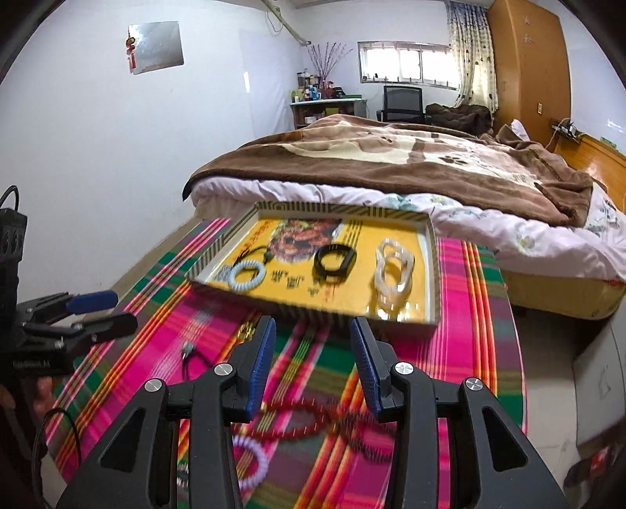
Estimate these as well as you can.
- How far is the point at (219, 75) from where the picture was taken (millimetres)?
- 1329 millimetres, roughly.
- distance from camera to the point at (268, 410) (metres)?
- 0.192 metres or so.
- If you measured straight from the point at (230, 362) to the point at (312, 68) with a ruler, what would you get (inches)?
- Roughly 123.9 inches.
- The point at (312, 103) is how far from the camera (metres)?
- Close to 2.199 metres.
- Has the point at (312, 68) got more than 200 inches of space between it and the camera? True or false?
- False
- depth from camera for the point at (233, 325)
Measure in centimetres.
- The depth is 27.7 centimetres.
